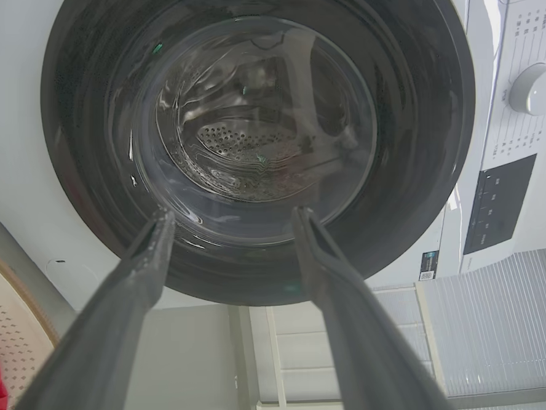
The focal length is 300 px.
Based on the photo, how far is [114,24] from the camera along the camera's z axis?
0.282 meters

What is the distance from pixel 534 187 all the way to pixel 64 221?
72.5 centimetres

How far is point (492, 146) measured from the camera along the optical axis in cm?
40.7

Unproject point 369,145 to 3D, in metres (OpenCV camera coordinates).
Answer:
(0.117, -0.073, 0.380)

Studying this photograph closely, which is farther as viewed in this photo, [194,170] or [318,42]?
[194,170]

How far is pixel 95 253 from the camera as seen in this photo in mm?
497

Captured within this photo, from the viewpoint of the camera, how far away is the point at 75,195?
0.377 metres

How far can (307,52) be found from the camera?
13.19 inches

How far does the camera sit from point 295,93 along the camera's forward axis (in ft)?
1.256

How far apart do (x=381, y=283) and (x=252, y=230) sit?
0.237m

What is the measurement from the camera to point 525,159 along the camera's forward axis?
0.432 metres

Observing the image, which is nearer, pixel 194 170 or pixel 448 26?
pixel 448 26

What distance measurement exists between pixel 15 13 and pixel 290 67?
0.324 meters

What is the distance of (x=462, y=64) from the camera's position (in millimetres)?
302

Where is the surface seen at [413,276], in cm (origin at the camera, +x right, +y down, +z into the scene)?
(23.0, 11.6, 52.1)

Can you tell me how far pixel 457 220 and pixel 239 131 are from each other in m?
0.343

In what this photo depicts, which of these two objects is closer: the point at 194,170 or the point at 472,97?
the point at 472,97

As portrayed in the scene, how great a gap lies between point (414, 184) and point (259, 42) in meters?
0.246

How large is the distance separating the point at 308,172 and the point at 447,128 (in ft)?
0.578

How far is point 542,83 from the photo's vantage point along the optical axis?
1.166 feet

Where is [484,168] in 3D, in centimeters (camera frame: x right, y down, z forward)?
(28.0, -4.8, 42.3)
